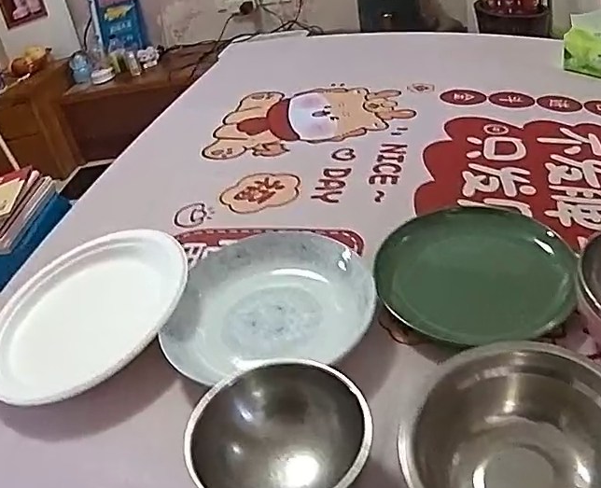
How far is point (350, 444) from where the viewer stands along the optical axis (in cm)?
31.7

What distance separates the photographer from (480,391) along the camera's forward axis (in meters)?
0.34

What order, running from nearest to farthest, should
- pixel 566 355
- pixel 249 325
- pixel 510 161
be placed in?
1. pixel 566 355
2. pixel 249 325
3. pixel 510 161

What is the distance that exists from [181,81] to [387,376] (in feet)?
6.60

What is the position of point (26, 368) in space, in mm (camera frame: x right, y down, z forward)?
(-261, 108, 489)

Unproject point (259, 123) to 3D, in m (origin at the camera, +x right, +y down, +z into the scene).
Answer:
(-0.057, -0.171, 0.793)

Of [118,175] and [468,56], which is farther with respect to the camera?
[468,56]

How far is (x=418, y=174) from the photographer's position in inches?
24.38

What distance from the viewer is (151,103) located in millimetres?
2314

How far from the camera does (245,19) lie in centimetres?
236.2

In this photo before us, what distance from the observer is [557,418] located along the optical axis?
1.100ft

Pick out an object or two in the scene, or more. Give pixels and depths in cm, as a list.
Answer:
- green plate (472, 277): 46.7 cm
- white plate (85, 314): 53.2 cm
- pale blue patterned plate (267, 305): 48.3 cm

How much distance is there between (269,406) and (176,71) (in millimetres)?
2125

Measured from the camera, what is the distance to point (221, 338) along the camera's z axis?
1.530 feet

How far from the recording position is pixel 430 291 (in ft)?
1.51

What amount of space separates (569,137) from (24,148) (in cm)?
246.4

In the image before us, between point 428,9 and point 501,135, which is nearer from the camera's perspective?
point 501,135

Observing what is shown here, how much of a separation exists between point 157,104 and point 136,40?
41.7 cm
